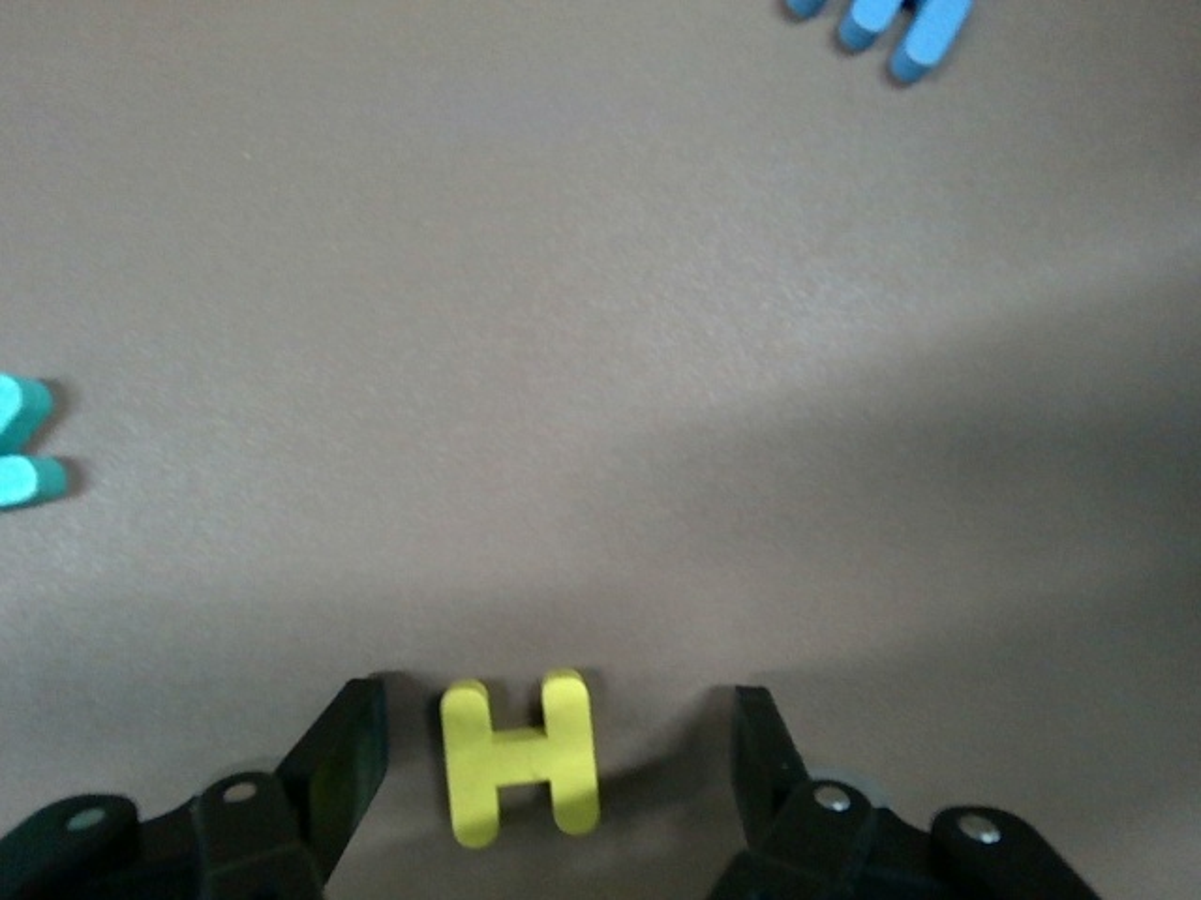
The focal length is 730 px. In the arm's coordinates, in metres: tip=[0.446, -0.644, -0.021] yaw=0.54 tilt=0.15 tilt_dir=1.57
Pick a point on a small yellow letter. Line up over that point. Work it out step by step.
Small yellow letter: at (490, 760)
Where the gripper would land: (560, 732)
Error right in the image: about -0.014 m
Error up in the image: about 0.002 m
Image right, in the arm's axes = (cos(yaw), sin(yaw)) = (cos(0.54), sin(0.54)) = (0.858, 0.514)
Image up, in the arm's axes = (-sin(yaw), cos(yaw)) = (-0.514, 0.858)
Move = error right * image right + error up * image up = -0.014 * (0.858, 0.514) + 0.002 * (-0.514, 0.858) = (-0.013, -0.005) m
Goal = tip + move = (0.446, -0.644) + (-0.013, -0.005) = (0.433, -0.649) m
Length of the move = sqrt((-0.013)^2 + (-0.005)^2) = 0.014 m
Already lined up (within 0.02 m)? 0.014 < 0.02, so yes
